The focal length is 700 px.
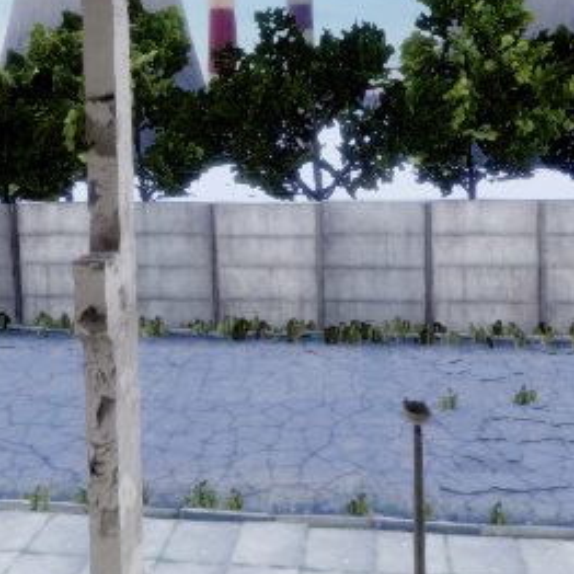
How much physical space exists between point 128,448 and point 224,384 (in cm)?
979

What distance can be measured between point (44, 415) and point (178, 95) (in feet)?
40.6

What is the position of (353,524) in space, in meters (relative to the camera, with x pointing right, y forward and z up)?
(1.01, 11.36, -3.37)

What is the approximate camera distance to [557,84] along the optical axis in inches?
869

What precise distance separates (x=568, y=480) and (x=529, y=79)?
42.0 feet

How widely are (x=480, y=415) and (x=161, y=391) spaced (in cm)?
700

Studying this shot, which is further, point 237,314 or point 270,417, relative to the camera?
point 237,314

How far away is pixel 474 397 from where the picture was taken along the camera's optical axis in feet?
51.9

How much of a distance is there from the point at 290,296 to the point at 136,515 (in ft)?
42.9

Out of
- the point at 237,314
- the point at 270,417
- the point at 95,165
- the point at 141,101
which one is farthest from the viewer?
the point at 141,101

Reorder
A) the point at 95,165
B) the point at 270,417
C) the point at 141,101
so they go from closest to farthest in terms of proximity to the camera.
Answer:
1. the point at 95,165
2. the point at 270,417
3. the point at 141,101

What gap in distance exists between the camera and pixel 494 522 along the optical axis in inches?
445

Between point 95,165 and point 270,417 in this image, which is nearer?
point 95,165

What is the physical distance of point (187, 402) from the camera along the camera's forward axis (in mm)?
16075

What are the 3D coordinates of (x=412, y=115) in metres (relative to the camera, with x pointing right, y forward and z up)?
(3.59, 19.30, 4.95)

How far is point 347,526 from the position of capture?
1138cm

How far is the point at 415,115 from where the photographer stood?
20.5 meters

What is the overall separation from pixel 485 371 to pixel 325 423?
4.70 m

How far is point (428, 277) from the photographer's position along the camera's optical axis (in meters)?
19.7

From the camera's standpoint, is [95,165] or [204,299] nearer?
[95,165]

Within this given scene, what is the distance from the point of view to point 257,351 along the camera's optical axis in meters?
19.1

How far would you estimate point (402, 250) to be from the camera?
19681 mm

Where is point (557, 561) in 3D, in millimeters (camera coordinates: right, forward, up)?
(3695, 10471, -3587)
